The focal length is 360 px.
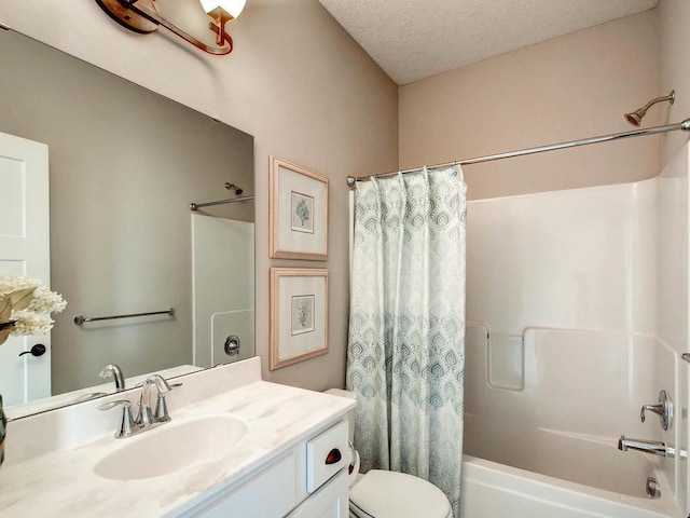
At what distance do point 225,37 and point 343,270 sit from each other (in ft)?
3.92

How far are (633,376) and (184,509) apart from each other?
2.21m

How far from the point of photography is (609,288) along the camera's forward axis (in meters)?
1.97

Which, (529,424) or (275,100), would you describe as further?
(529,424)

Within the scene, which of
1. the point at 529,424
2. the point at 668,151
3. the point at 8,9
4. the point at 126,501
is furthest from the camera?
the point at 529,424

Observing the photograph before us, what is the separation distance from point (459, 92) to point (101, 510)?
2830mm

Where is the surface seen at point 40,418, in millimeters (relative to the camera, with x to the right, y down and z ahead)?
(-708, 370, 833)

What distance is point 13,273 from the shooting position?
80 cm

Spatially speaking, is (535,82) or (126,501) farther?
(535,82)

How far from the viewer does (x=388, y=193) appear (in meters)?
1.86

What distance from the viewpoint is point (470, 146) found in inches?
99.2

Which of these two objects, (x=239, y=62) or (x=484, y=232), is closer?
(x=239, y=62)

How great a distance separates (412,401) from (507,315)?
91cm

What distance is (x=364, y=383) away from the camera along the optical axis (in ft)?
6.07

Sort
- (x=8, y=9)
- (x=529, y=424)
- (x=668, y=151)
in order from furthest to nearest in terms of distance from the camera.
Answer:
1. (x=529, y=424)
2. (x=668, y=151)
3. (x=8, y=9)

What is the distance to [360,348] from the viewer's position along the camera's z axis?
1885 millimetres

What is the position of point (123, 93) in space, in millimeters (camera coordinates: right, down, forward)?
(-639, -477, 1032)

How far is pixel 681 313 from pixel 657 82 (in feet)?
4.70

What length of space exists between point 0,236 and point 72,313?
0.24 m

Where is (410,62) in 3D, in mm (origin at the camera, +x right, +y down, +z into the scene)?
(451, -1359, 2473)

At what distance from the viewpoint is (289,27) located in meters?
1.67

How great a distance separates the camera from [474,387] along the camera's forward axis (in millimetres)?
2273

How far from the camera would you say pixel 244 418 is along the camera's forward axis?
3.42 ft
